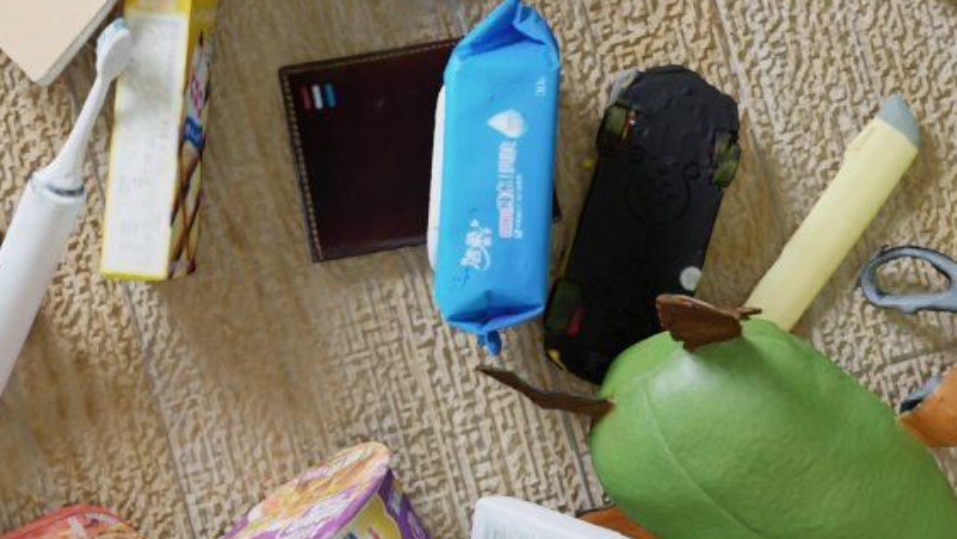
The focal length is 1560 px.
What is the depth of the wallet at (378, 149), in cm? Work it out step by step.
Edges: (368, 53), (368, 255)
True span ≈ 9.7 cm
Apparent span = 255 - 53 = 202 px
Depth = focal length * true span / apparent span = 1560 * 9.7 / 202 = 74.9 cm
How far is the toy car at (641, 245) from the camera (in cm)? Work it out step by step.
Edges: (690, 68), (595, 385)
True span ≈ 15.5 cm
Apparent span = sqrt((690 - 595)^2 + (385 - 68)^2) = 331 px
Depth = focal length * true span / apparent span = 1560 * 15.5 / 331 = 73.1 cm
